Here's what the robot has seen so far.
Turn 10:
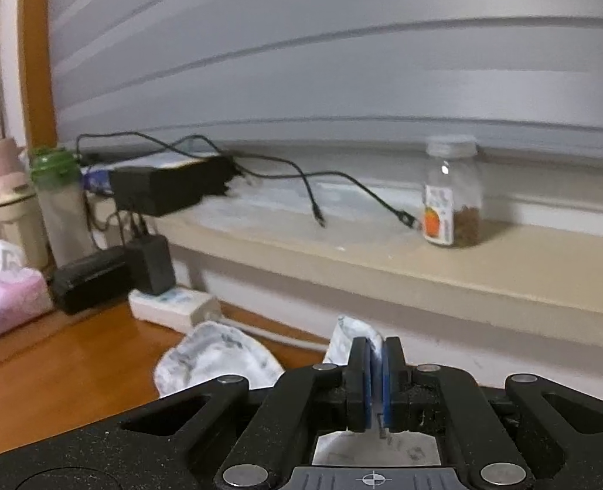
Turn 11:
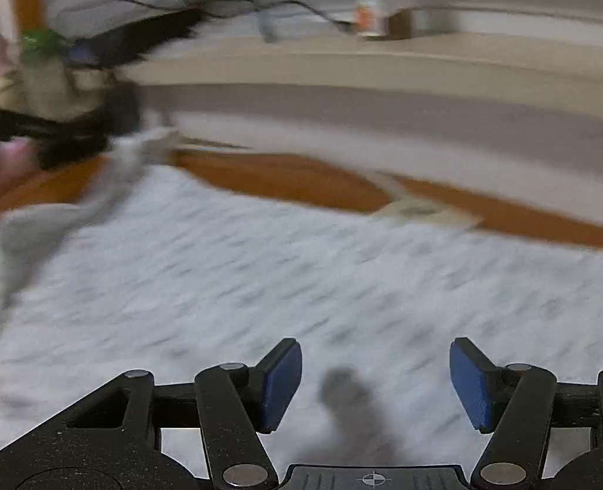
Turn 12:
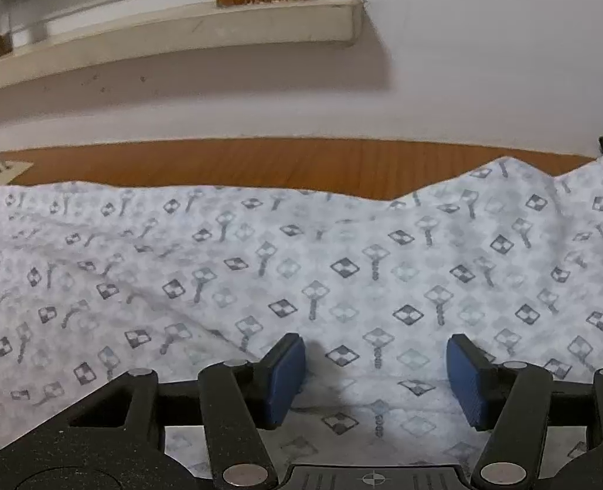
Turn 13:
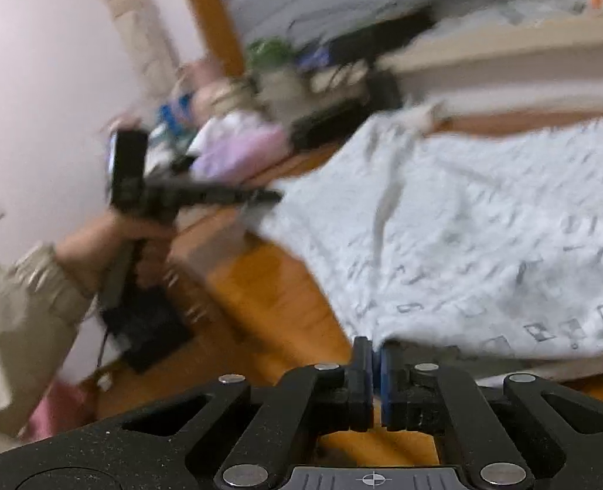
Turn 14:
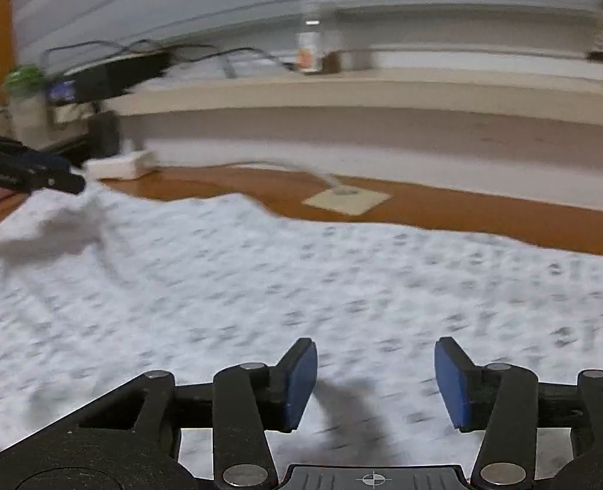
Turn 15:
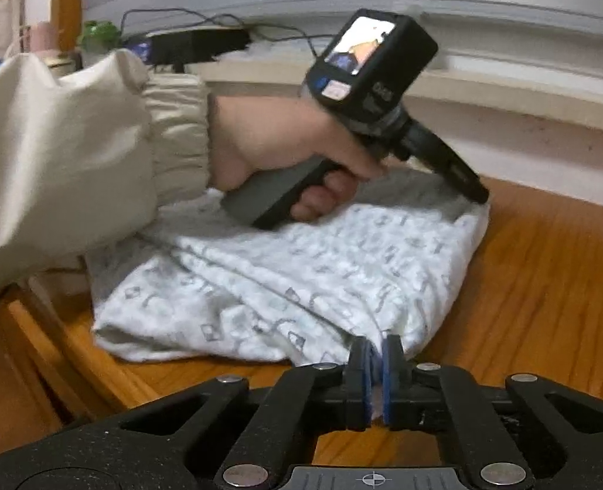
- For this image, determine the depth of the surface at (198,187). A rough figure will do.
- About 0.29 meters.
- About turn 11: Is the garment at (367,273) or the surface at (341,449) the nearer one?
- The surface at (341,449), it seems.
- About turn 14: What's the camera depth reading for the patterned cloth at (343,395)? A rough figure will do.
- It's roughly 0.18 meters from the lens.
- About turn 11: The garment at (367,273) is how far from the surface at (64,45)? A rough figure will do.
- Best guess: 0.69 meters.
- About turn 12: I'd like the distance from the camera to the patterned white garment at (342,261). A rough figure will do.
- Roughly 0.20 meters.
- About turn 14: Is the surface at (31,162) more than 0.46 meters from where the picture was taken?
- no
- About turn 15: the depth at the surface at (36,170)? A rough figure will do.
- Around 0.22 meters.
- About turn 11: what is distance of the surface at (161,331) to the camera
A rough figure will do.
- Looks like 0.21 meters.
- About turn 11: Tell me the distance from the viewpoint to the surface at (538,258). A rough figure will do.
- That's 0.22 meters.
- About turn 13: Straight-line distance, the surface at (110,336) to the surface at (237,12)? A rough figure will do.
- Somewhere around 1.45 meters.
